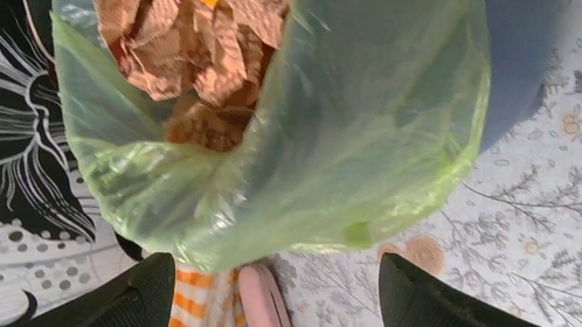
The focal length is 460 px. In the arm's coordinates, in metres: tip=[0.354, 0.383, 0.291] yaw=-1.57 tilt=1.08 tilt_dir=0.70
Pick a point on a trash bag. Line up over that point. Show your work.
Trash bag: at (368, 116)
Where the gripper would land: (575, 194)
Error right in the image ≈ 0.006 m (measured parallel to the ground, though from here the point appears left of the landing spot)
Error up in the image ≈ 0.047 m
Image right, in the arm's axes = (cos(yaw), sin(yaw)) = (cos(-1.57), sin(-1.57)) = (0.001, -1.000)
Image up, in the arm's axes = (-sin(yaw), cos(yaw)) = (1.000, 0.001)
Move = error right · image right + error up · image up = 0.006 · (0.001, -1.000) + 0.047 · (1.000, 0.001) = (0.047, -0.006) m
Goal = tip + move = (0.354, 0.383) + (0.047, -0.006) = (0.401, 0.377) m
Length of the move = √(0.047² + (-0.006)²) = 0.047 m
Already lined up (within 0.02 m)? 0.047 ≥ 0.02, so no
